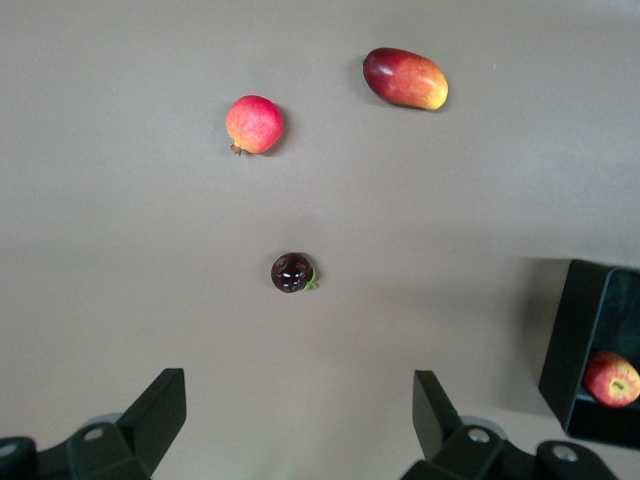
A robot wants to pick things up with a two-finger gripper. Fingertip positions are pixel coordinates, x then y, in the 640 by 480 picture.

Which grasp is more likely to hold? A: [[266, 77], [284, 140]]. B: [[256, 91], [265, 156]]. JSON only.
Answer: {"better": "B", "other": "slips"}

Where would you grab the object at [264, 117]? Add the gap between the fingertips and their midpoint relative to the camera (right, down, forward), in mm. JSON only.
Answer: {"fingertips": [[245, 155], [261, 93]], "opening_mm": 89, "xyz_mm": [-99, -170, 550]}

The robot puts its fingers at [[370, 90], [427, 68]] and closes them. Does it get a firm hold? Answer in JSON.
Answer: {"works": false, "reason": "finger_hits_object"}

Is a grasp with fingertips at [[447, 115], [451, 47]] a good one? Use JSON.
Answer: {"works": false, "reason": "slips"}

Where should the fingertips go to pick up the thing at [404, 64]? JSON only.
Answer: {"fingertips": [[395, 111], [413, 49]]}

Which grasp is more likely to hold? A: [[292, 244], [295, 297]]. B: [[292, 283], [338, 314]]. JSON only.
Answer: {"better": "A", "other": "finger_hits_object"}

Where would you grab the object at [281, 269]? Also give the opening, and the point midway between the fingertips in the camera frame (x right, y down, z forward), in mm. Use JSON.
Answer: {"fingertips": [[272, 255], [317, 288]], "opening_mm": 86, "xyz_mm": [-43, 42, 598]}

